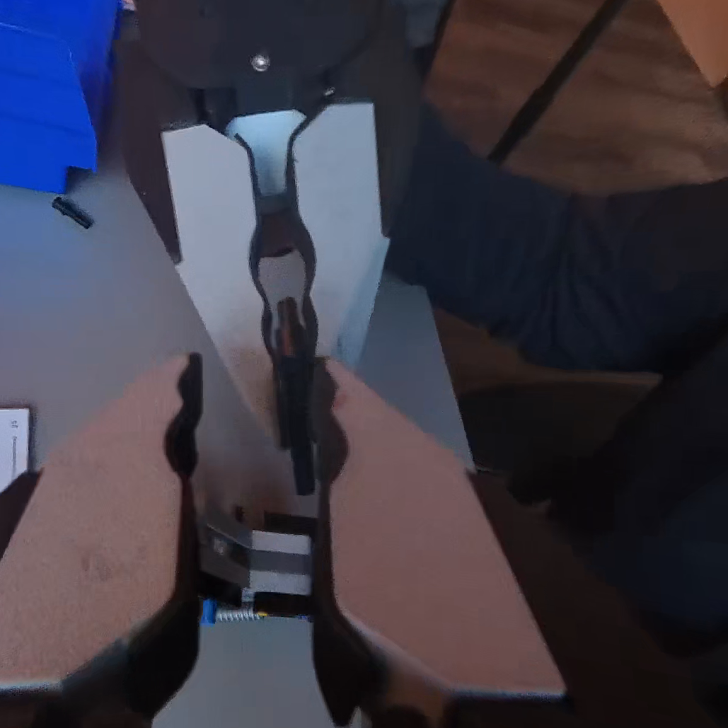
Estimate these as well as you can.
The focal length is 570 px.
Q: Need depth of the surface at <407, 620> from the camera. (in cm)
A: 7 cm
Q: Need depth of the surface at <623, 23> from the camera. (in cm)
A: 303 cm
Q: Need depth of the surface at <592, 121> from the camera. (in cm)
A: 245 cm
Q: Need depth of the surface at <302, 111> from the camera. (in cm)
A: 19 cm
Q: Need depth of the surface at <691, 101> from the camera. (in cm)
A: 289 cm
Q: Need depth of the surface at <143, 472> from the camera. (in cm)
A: 9 cm
